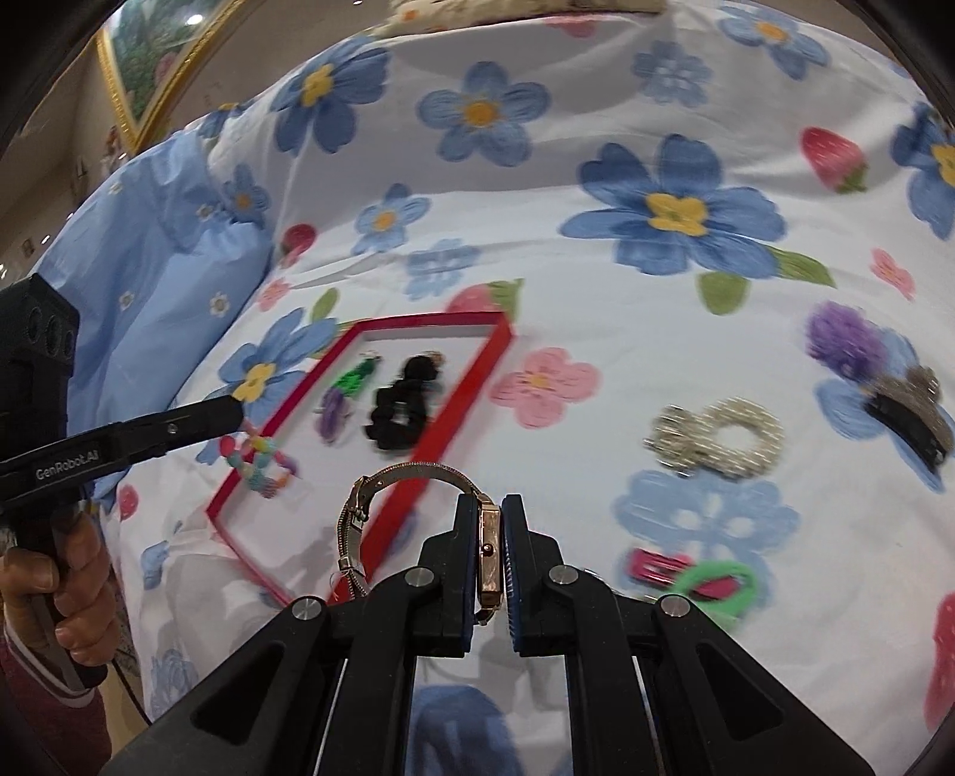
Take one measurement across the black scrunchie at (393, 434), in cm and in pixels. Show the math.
Physical size ≈ 7.9 cm
Opposite edges: (388, 450), (417, 355)
Size in pixels = √((417 - 388)² + (450 - 355)²) = 99 px
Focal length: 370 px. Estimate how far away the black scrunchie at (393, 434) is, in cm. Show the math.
Depth = focal length × physical size / size in pixels = 370 × 7.9 / 99 = 29.5 cm
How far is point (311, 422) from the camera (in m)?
0.35
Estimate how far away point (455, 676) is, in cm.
15.0
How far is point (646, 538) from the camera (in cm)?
17.7
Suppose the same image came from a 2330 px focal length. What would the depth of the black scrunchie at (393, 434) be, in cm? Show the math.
Depth = focal length × physical size / size in pixels = 2330 × 7.9 / 99 = 185.9 cm
